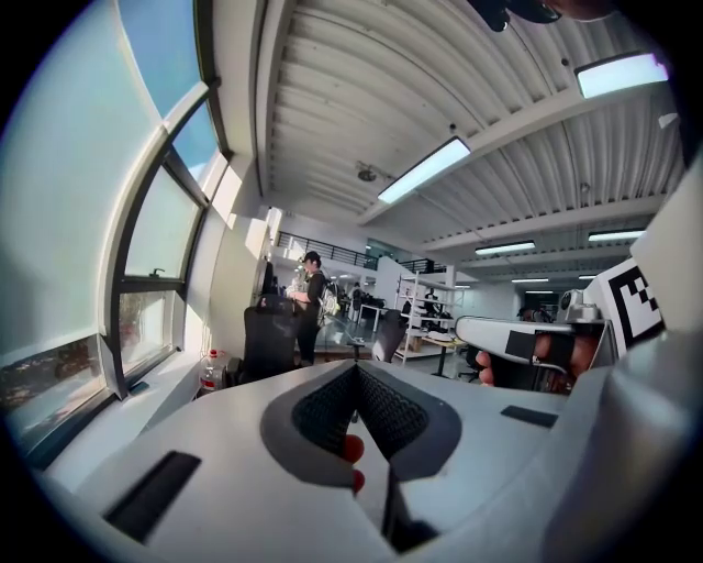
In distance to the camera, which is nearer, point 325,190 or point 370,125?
point 370,125

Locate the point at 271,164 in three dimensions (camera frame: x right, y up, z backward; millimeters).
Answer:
(-1122, 1595, -1903)

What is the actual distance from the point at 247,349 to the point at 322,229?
14.378 ft

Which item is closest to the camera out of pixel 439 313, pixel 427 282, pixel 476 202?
pixel 476 202

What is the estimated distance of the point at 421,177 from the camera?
4.666 ft

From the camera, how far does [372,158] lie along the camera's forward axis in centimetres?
168.6

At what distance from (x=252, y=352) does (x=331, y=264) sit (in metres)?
3.82

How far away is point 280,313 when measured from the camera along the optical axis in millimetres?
1396

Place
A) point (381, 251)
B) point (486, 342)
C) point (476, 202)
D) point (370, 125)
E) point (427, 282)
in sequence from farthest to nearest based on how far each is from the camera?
point (381, 251) > point (427, 282) > point (476, 202) > point (370, 125) > point (486, 342)

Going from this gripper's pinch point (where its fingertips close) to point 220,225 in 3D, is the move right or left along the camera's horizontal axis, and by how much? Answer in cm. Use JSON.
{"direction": "left", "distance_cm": 131.3}

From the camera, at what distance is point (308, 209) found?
2769mm

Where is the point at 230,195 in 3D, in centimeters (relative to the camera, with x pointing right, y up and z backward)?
(-125.7, 86.5, -137.1)

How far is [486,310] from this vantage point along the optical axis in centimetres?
397.9

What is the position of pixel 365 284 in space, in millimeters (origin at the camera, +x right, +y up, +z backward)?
(373, -144, -5049)

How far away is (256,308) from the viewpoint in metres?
1.31

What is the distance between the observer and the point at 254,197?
203.8 cm

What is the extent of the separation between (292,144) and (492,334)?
231.0 cm

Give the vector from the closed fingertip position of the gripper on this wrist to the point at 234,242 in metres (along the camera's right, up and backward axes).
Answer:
(-1.167, 0.417, -1.302)

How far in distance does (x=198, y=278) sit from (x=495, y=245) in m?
4.34

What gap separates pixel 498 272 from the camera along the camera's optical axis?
3652 mm

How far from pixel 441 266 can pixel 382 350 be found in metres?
3.41

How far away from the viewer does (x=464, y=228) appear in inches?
107.27

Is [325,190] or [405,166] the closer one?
[405,166]

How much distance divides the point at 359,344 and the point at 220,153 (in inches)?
105.47

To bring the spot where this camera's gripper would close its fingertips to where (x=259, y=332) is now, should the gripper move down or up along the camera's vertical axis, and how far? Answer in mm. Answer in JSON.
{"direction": "down", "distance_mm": 399}

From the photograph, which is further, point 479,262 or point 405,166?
point 479,262

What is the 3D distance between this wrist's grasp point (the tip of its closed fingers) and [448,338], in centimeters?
294.3
